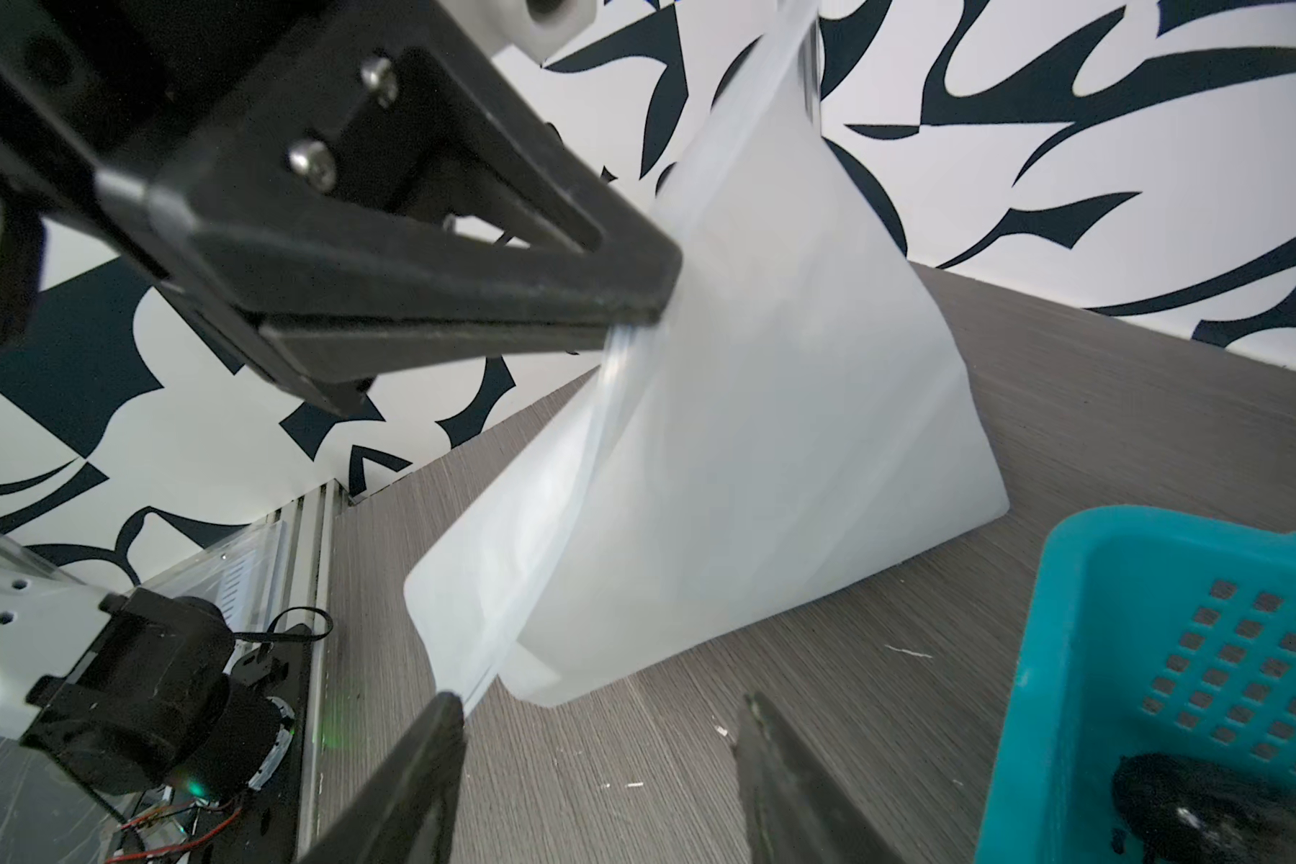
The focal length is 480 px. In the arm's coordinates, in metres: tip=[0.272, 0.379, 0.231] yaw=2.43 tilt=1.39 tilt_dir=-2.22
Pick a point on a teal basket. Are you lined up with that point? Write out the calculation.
Teal basket: at (1176, 631)
Where the gripper would land if it went straight down: below the image
Gap right in the image ≈ 0.193 m
Gap up in the image ≈ 0.067 m
Image right, in the arm's axes = (cos(yaw), sin(yaw)) = (cos(2.43), sin(2.43)) = (-0.757, 0.653)
Image up, in the arm's axes = (-sin(yaw), cos(yaw)) = (-0.653, -0.757)
Move = gap right × image right + gap up × image up = 0.193 × (-0.757, 0.653) + 0.067 × (-0.653, -0.757) = (-0.190, 0.075) m
New position = tip + move = (0.272, 0.379) + (-0.190, 0.075) = (0.082, 0.454) m
Length of the move = √((-0.190)² + 0.075²) = 0.204 m
Lined up (within 0.02 m)? 0.204 ≥ 0.02, so no
